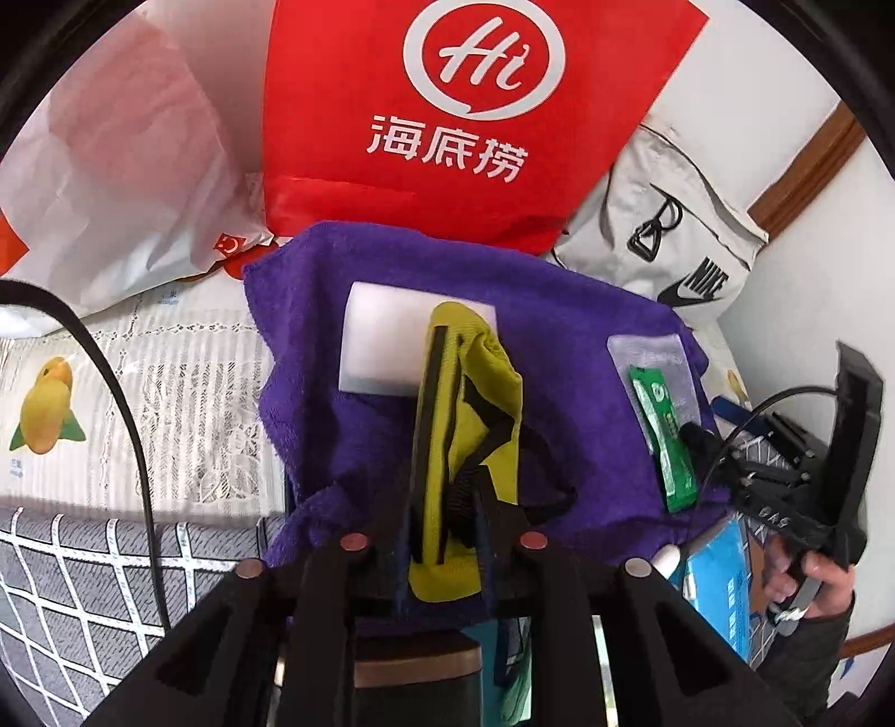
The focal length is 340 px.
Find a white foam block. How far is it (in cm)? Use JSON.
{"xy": [380, 341], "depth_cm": 16.1}
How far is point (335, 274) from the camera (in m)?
0.18
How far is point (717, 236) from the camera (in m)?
0.24
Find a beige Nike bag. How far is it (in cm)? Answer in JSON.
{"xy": [670, 245], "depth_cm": 24.0}
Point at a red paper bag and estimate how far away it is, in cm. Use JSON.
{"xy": [458, 113], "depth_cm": 14.6}
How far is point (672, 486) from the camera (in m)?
0.21
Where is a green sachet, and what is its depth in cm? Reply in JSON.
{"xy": [666, 441], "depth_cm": 23.5}
